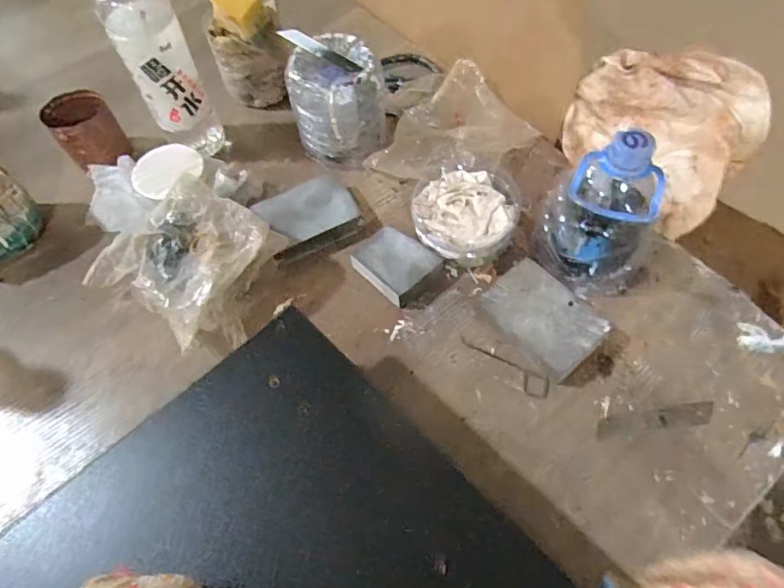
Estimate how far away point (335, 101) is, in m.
0.49
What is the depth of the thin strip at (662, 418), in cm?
40.9
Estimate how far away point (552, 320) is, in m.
0.44
